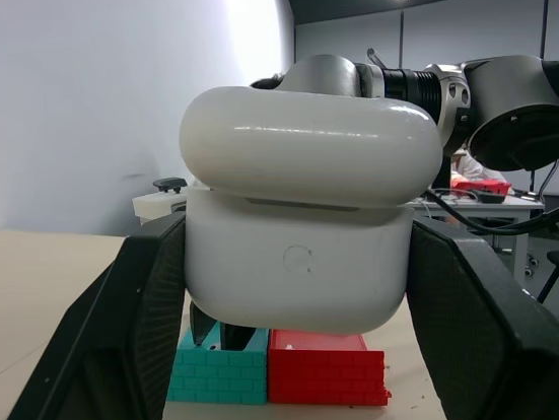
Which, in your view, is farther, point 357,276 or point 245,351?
point 245,351

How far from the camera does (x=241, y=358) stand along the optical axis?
9.58 inches

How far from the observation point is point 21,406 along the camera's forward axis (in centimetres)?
5.3

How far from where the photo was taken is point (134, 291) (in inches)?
2.52

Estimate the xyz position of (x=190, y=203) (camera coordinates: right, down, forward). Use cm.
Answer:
(-2.1, -0.2, 9.0)

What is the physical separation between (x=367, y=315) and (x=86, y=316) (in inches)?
2.16

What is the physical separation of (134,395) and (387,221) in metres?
0.057

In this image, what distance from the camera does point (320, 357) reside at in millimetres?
241

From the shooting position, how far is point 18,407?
0.174 feet

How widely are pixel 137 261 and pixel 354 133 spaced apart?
4.6 centimetres

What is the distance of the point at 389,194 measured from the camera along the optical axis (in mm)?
78

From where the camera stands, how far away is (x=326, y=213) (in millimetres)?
85

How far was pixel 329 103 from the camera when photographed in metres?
0.078

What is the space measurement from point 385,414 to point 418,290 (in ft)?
0.671

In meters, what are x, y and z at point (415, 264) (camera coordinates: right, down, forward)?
(0.030, 0.012, 0.089)

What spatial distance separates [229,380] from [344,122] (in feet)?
0.711

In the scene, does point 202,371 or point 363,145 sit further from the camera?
point 202,371

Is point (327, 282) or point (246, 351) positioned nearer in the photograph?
point (327, 282)

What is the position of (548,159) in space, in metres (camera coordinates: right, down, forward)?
(0.192, -0.036, 0.286)

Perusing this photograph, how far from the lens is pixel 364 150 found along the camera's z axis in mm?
74
